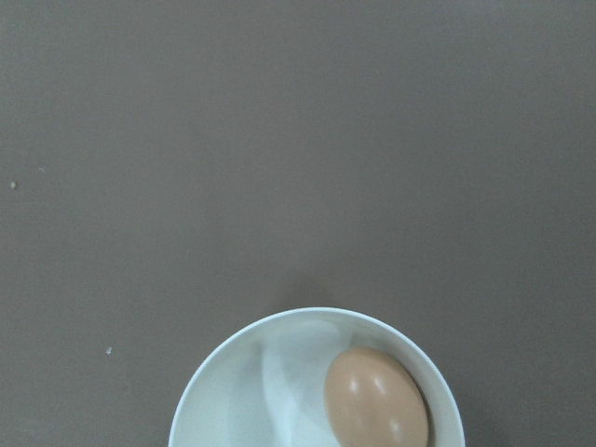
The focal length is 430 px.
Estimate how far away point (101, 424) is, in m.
0.221
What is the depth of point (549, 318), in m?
0.232
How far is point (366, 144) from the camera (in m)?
0.238
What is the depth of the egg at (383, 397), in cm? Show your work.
Physical size ~ 4.2 cm
Edge pixels: (325, 397), (421, 397)
Size in the image = 421 - 325 = 96 px
Distance = focal length * physical size / size in the image = 430 * 4.2 / 96 = 18.8 cm
